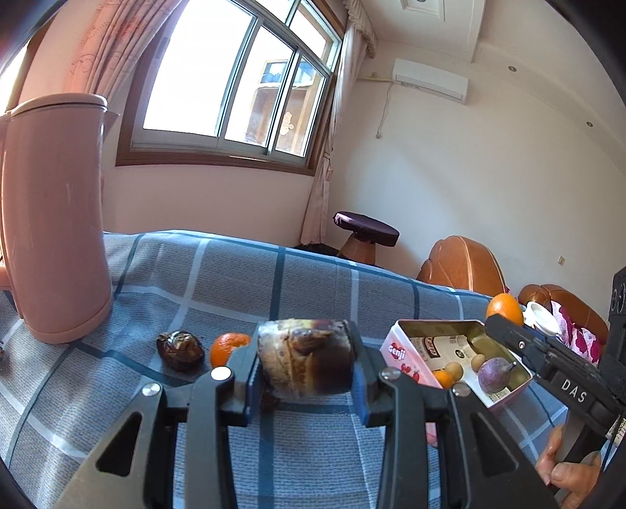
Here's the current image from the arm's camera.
**Estimate how far from the lens the brown fruit near (306, 362) is. Answer in cm. Tell me briefly.**
The camera sees the brown fruit near (306, 362) at a depth of 8.6 cm.

**how much further is point (221, 136) than point (148, 237) from the cam
Answer in cm. Tell me briefly.**
Depth-wise, point (221, 136) exceeds point (148, 237) by 87.0 cm.

**Of point (330, 447) and point (332, 176), which sits deeper in the scene? Tell me briefly.**
Of point (330, 447) and point (332, 176), the camera is farther from point (332, 176).

**Depth to point (416, 99), please. Answer in cm. Tell me briefly.**
Looking through the camera, point (416, 99) is about 183.3 cm away.

